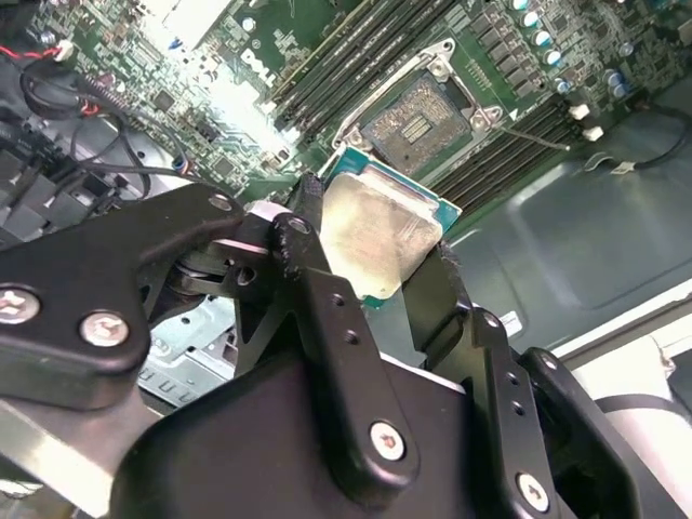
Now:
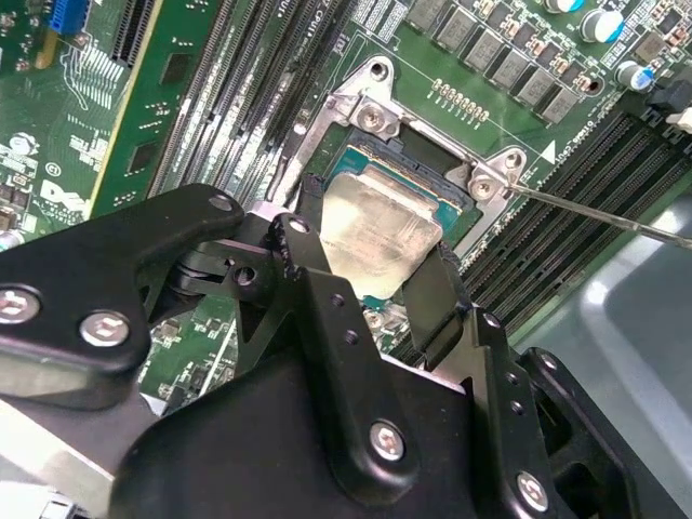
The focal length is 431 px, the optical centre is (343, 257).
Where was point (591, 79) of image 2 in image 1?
[541, 82]
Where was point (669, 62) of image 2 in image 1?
[576, 84]
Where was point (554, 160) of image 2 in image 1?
[514, 119]
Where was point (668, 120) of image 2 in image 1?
[569, 110]
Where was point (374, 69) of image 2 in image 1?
[445, 46]
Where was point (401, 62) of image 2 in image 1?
[459, 45]
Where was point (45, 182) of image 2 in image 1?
[247, 51]
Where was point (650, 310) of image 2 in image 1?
[541, 208]
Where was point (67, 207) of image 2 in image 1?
[252, 69]
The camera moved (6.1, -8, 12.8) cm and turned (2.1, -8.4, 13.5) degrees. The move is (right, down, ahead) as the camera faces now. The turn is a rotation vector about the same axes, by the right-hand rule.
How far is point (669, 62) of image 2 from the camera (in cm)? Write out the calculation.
In image 1: (576, 84)
Lens distortion: small
Without the rotation = (576, 84) rotated by (-2.1, 8.4, -13.5) degrees = (609, 27)
Parallax in x = 609 - 669 = -60 px
Pixels from centre = 609 - 343 = 266 px
Depth = (focal length × move right - pixels from centre × move ahead) / parallax = (431 × 6.1 - 266 × 12.8) / (-60) = (2629.1 - 3404.8) / (-60) = -775.7 / (-60) = 12.9 cm
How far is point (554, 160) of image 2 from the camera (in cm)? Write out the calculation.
In image 1: (514, 119)
Lens distortion: small
Without the rotation = (514, 119) rotated by (-2.1, 8.4, -13.5) degrees = (550, 82)
Parallax in y = 82 - 160 = -78 px
Pixels from centre = 82 - 257 = -175 px
Depth = (focal length × move down - pixels from centre × move ahead) / parallax = (431 × (-8) - (-175) × 12.8) / (-78) = (-3448 - (-2240)) / (-78) = -1208 / (-78) = 15.5 cm
